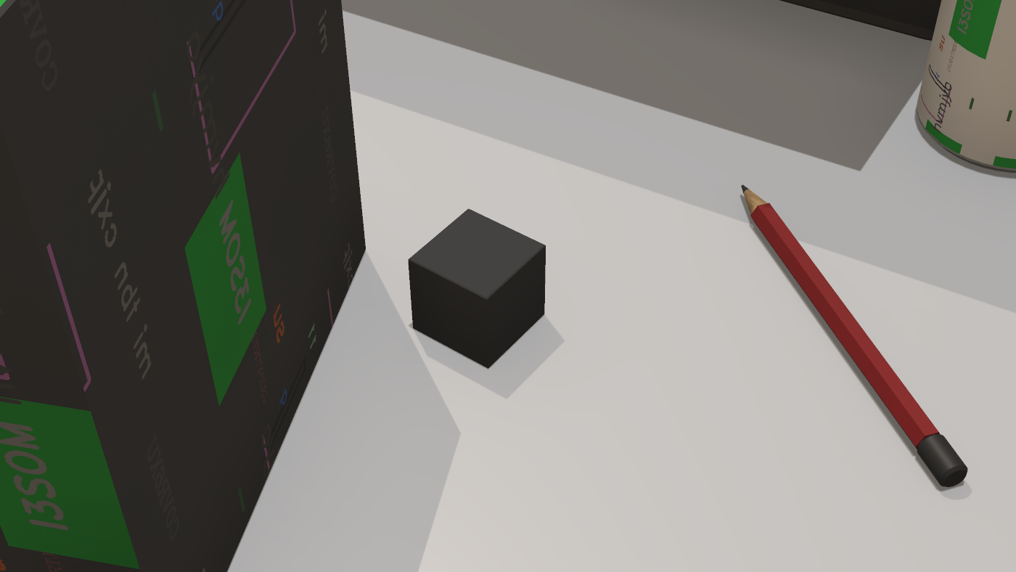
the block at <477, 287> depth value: 43 cm.
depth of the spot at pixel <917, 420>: 42 cm.
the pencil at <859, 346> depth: 44 cm.
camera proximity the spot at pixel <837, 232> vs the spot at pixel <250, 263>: The spot at pixel <250, 263>.
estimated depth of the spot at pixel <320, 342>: 45 cm.
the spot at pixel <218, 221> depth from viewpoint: 35 cm.
